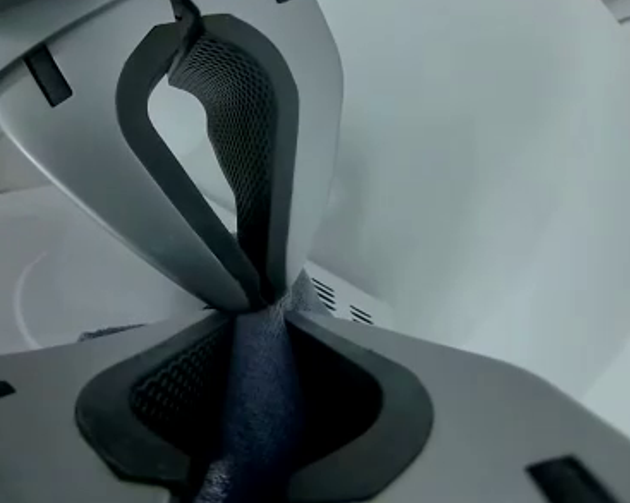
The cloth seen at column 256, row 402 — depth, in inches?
2.8 inches.
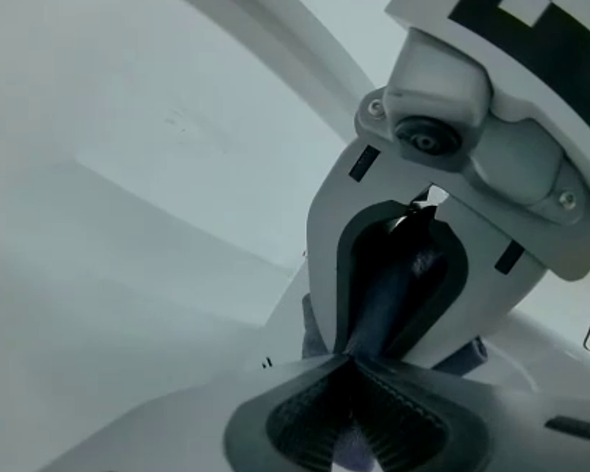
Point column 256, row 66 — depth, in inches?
24.9 inches.
